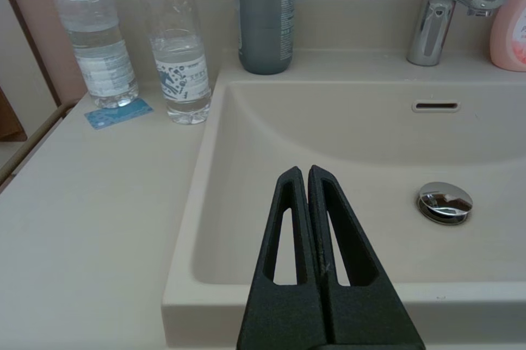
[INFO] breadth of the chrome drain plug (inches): 2.6
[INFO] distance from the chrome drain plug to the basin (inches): 5.4
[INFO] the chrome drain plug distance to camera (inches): 17.6
